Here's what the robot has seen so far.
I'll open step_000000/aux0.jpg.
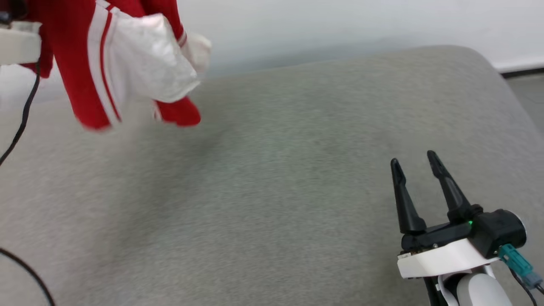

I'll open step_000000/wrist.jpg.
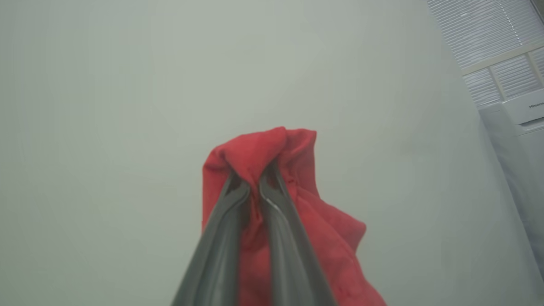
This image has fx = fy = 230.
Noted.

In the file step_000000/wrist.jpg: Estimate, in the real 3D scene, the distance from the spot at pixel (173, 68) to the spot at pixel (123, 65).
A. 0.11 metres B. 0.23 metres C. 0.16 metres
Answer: A.
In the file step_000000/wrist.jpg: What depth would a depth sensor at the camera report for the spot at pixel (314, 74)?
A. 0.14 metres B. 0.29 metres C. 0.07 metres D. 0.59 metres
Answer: D.
